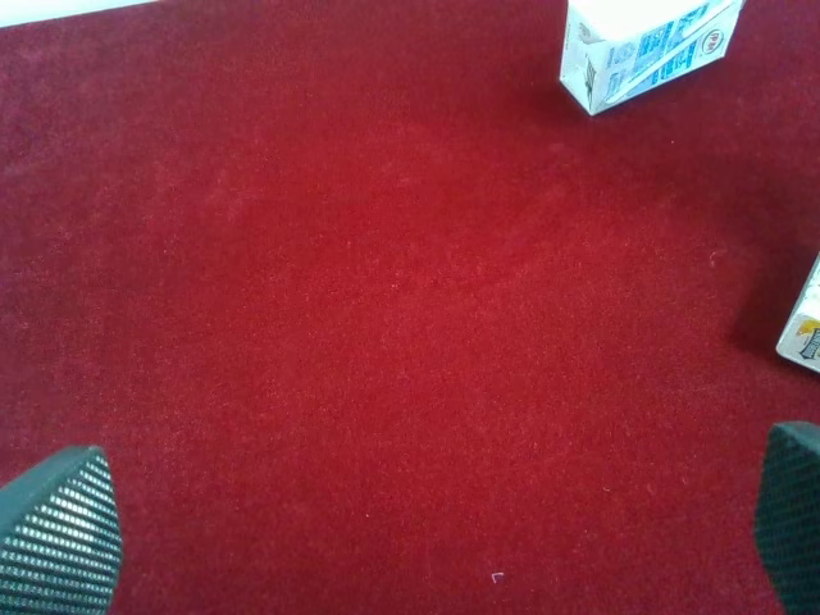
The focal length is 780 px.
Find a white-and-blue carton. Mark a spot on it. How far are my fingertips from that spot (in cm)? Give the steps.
Where the fingertips would meet: at (437, 491), depth ~ 12.0 cm
White-and-blue carton: at (648, 50), depth ~ 48.9 cm
Forward = object depth - fingertip depth = 48.9 - 12.0 = 36.9 cm
Right of the fingertips ~ 14.2 cm
Down from the fingertips ~ -18.9 cm
Distance = sqrt(forward**2 + right**2 + down**2) = sqrt(36.9**2 + 14.2**2 + (-18.9)**2) = 43.8 cm
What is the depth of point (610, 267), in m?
0.445
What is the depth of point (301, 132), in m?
0.523
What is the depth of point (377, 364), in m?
0.418
